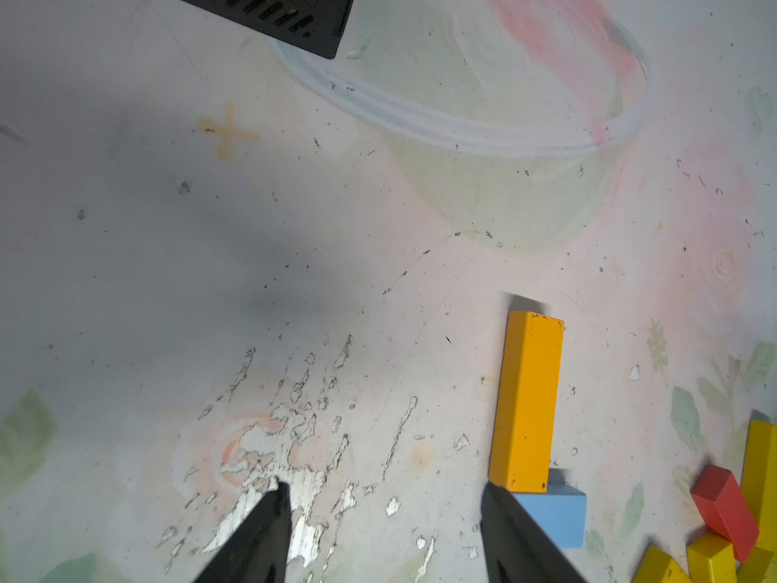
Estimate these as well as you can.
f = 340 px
The light blue block relative to the end effector axis, up/down, as seen from the wrist camera, in centimetres? Down 9.7 cm.
Depth of the light blue block from the viewer, in centimetres? 18.9 cm.
Which way is the light blue block, left or right of the gripper jaws? Right.
